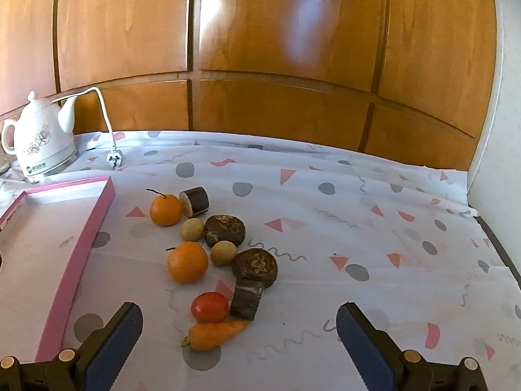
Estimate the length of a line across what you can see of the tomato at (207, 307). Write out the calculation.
True span ≈ 3.1 cm
Endpoints: (190, 308), (228, 306)
Span in pixels = √((228 - 190)² + (308 - 306)²) = 38 px
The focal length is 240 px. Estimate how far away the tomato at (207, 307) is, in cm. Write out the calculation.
Distance = focal length × true span / span in pixels = 240 × 3.1 / 38 = 19.6 cm
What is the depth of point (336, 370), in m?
0.161
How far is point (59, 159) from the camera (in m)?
0.407
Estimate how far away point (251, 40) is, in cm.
36.8
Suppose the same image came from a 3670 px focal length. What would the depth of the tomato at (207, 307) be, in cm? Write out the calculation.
Distance = focal length × true span / span in pixels = 3670 × 3.1 / 38 = 299.4 cm
